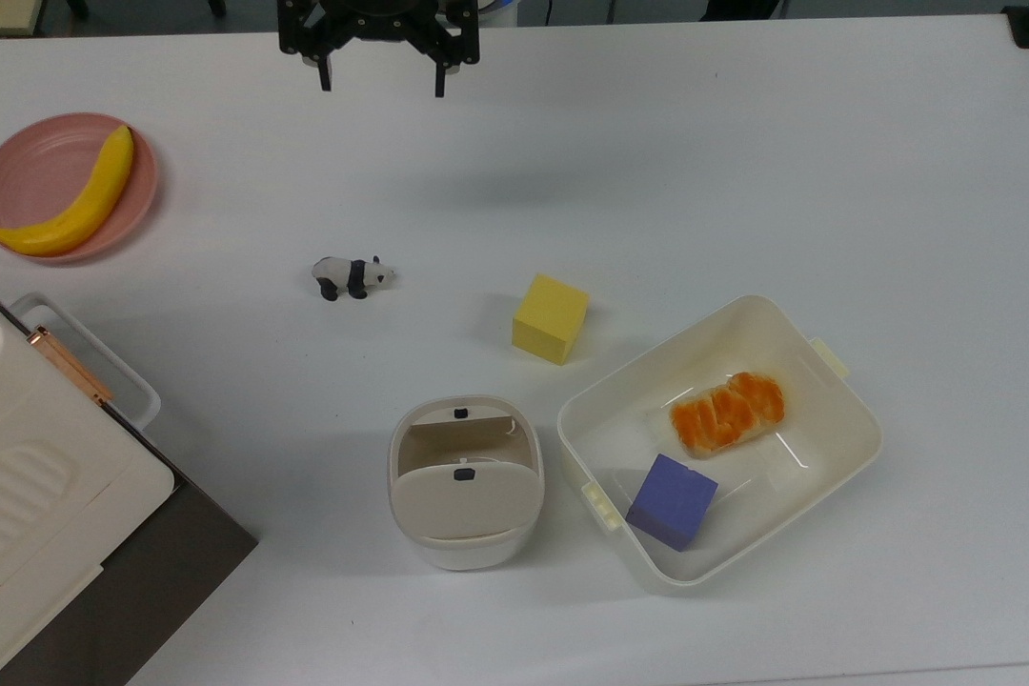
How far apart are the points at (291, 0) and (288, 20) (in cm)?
2.0
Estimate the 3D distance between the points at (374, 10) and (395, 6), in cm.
1.5
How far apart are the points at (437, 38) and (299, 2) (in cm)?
10.9
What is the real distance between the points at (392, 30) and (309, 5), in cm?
6.1
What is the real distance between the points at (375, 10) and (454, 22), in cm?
7.0
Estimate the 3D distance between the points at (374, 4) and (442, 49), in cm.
9.2
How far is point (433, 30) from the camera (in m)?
0.647
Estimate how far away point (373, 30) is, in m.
0.629
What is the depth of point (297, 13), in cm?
60.9
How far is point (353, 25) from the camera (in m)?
0.611
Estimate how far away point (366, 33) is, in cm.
63.1
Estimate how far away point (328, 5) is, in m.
0.604
